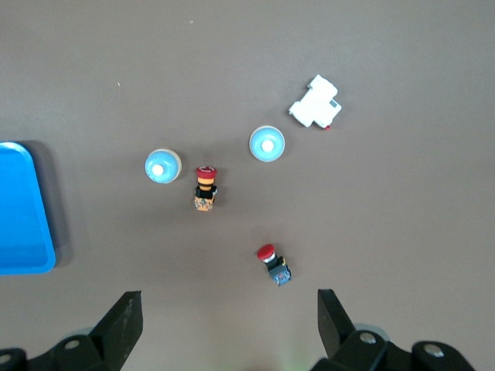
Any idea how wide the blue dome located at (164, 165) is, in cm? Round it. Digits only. 6
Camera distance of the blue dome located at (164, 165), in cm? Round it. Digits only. 52
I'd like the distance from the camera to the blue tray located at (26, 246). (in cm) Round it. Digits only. 61
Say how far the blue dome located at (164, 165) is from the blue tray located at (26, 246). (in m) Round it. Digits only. 0.36
